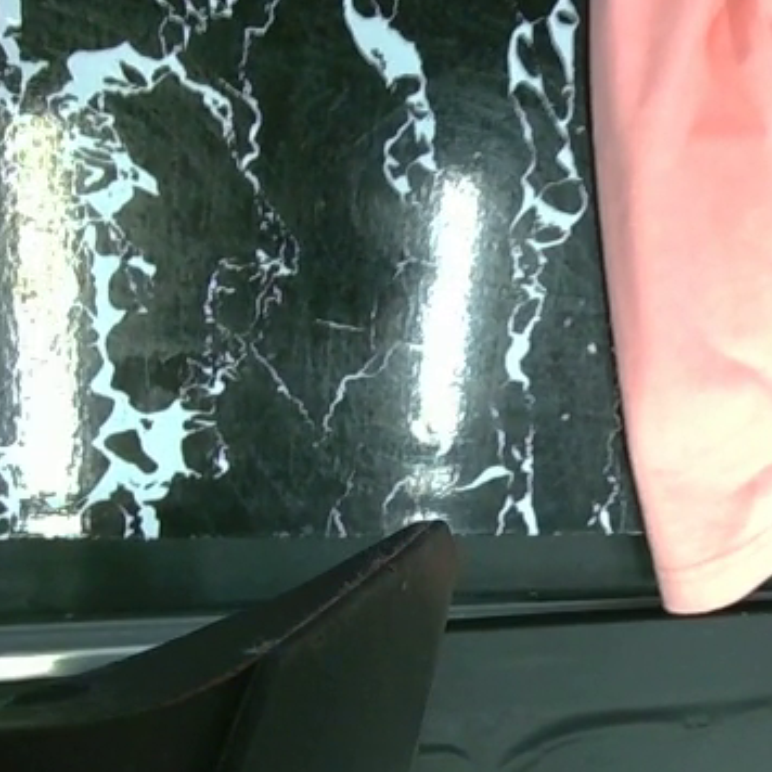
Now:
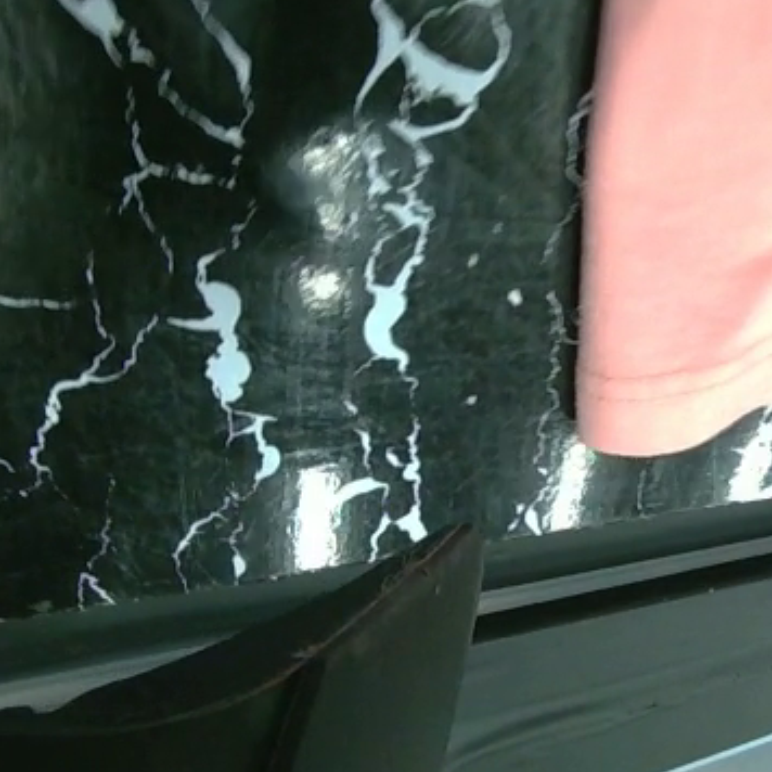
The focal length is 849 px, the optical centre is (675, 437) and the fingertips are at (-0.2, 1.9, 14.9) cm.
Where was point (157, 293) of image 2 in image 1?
[403, 328]
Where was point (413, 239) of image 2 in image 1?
[535, 306]
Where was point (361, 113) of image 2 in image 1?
[511, 234]
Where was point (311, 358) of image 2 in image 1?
[475, 374]
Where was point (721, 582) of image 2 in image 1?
[753, 609]
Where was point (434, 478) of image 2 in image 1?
[541, 473]
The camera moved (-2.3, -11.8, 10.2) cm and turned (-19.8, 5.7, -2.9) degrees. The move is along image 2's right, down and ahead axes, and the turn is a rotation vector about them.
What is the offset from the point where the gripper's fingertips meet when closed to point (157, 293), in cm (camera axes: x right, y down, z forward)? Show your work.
Match in image 1: (403, 328)
Lens distortion: small
Corrected for the turn = (403, 328) rotated by (19.8, -5.7, 2.9) degrees = (281, -29)
Shift in y = -29 − 293 = -322 px
Pixels from centre = -29 − 437 = -466 px
Depth = (focal length × move down − pixels from centre × move ahead) ÷ shift = (849 × (-11.8) − (-466) × 10.2) ÷ (-322) = (-10018.2 − (-4753.2)) ÷ (-322) = -5265 ÷ (-322) = 16.4 cm
Right of the camera ≈ -10.2 cm
Down from the camera ≈ -2.8 cm
Offset = (right, down, depth) − fingertips = (-10.2, -2.8, 16.4) − (-0.2, 1.9, 14.9) = (-10.0, -4.7, 1.5) cm
If I closed now, would that point be between the fingertips? no
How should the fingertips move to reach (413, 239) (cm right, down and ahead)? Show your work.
Match in image 1: (535, 306)
Lens distortion: small
Corrected for the turn = (535, 306) rotated by (19.8, -5.7, 2.9) degrees = (438, -44)
Shift in y = -44 − 239 = -283 px
Pixels from centre = -44 − 437 = -481 px
Depth = (focal length × move down − pixels from centre × move ahead) ÷ shift = (849 × (-11.8) − (-481) × 10.2) ÷ (-283) = (-10018.2 − (-4906.2)) ÷ (-283) = -5112 ÷ (-283) = 18.1 cm
Right of the camera = (x − centre x) × depth ÷ focal length = (413 − 675) × 18.1 ÷ 849 = -5.6 cm
Down from the camera = (y − centre y) × depth ÷ focal length = (239 − 437) × 18.1 ÷ 849 = -4.2 cm
Offset = (right, down, depth) − fingertips = (-5.6, -4.2, 18.1) − (-0.2, 1.9, 14.9) = (-5.4, -6.1, 3.2) cm
If I closed now, would that point be between the fingertips? no
